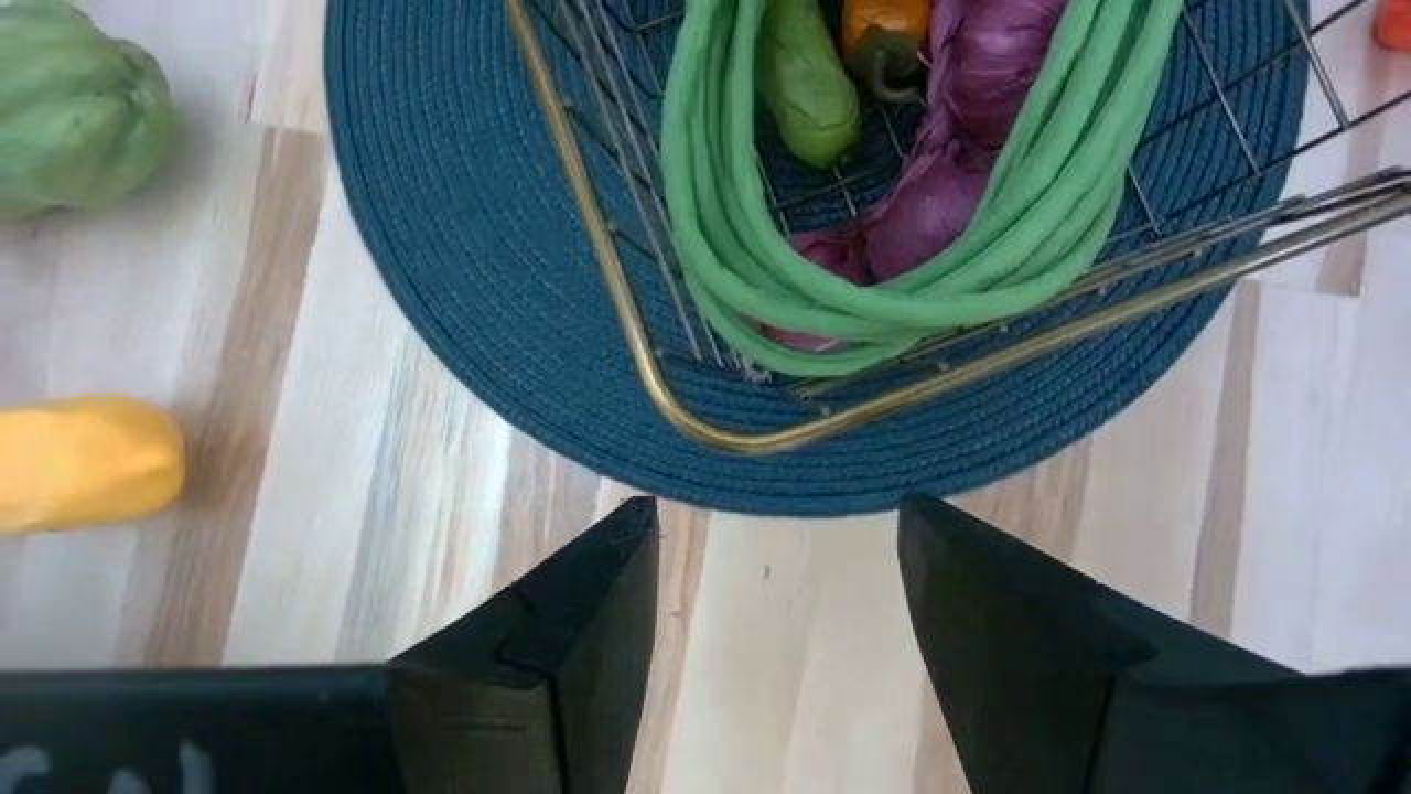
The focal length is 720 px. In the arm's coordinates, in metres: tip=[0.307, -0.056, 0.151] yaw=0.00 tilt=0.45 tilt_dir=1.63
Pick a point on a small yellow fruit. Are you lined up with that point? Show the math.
Small yellow fruit: at (91, 448)
Going straight down, the gripper lands at: (752, 499)
Error right in the picture: about -0.225 m
Error up in the picture: about 0.017 m
Picture right, in the arm's axes = (cos(yaw), sin(yaw)) = (cos(0.00), sin(0.00)) = (1.000, 0.000)
Picture up, in the arm's axes = (-sin(yaw), cos(yaw)) = (0.000, 1.000)
Move = error right * picture right + error up * picture up = -0.225 * (1.000, 0.000) + 0.017 * (0.000, 1.000) = (-0.225, 0.017) m
Target = tip + move = (0.307, -0.056) + (-0.225, 0.017) = (0.082, -0.039) m
Length of the move = sqrt((-0.225)^2 + 0.017^2) = 0.226 m
Lined up (within 0.02 m)? 0.226 >= 0.02, so no
